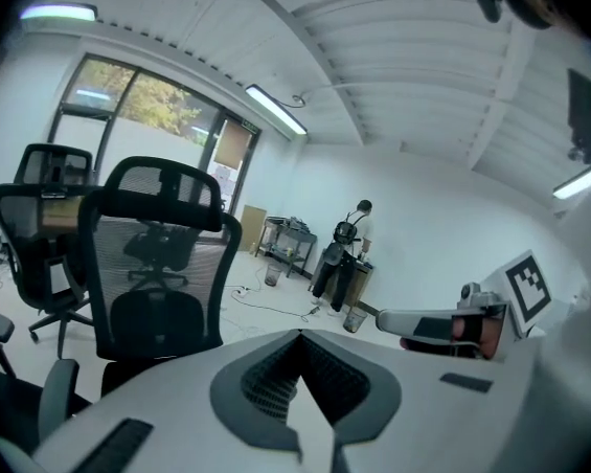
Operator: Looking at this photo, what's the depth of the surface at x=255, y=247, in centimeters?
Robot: 315.0
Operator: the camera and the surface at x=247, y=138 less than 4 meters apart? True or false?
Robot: True
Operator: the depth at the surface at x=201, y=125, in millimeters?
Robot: 2196
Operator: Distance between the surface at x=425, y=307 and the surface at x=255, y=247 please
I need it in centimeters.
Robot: 312.9
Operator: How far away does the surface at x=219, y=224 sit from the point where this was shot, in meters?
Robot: 0.428
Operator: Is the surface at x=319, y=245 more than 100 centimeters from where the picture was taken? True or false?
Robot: True
